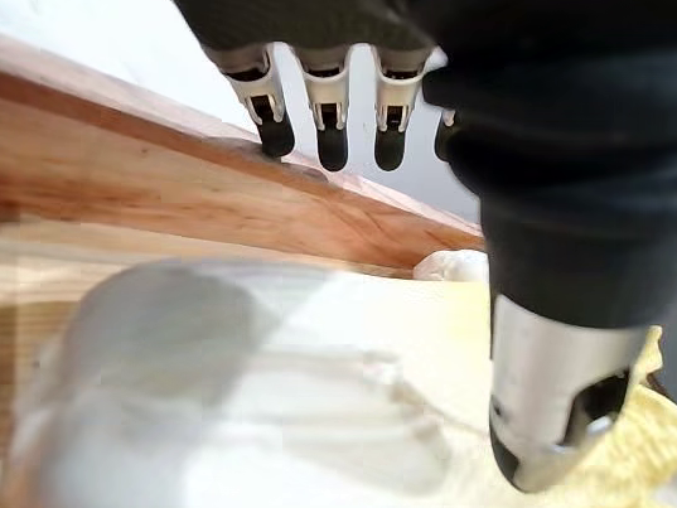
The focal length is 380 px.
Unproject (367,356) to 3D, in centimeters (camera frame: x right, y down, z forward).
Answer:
(1.1, 3.7, 13.7)

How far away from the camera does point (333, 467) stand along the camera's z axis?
0.372 feet

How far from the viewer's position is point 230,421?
4.21 inches

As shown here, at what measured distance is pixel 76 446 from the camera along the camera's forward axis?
0.302 feet

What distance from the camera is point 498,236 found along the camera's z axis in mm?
63

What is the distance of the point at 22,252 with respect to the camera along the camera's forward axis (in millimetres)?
128

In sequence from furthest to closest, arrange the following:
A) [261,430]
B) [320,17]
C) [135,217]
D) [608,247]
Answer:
[135,217]
[261,430]
[320,17]
[608,247]

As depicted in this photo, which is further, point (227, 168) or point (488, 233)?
point (227, 168)

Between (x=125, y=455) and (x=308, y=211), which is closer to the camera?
(x=125, y=455)

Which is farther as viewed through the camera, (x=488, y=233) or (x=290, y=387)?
(x=290, y=387)

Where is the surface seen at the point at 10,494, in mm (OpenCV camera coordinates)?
(-79, 58, 98)

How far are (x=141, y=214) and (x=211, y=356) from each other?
0.068 m

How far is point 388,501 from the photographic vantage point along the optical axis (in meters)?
0.116

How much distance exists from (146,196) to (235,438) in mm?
90

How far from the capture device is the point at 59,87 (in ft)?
0.328

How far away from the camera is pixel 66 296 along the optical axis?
13.0 centimetres

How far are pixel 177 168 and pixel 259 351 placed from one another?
0.068 metres

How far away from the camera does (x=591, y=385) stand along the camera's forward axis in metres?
0.068

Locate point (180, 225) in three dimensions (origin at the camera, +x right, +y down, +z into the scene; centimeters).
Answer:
(-6.4, -1.2, 16.4)

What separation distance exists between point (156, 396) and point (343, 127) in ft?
0.358

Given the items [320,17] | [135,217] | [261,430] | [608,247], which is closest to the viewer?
[608,247]

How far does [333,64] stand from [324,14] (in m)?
0.050

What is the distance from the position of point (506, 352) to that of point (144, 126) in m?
0.115
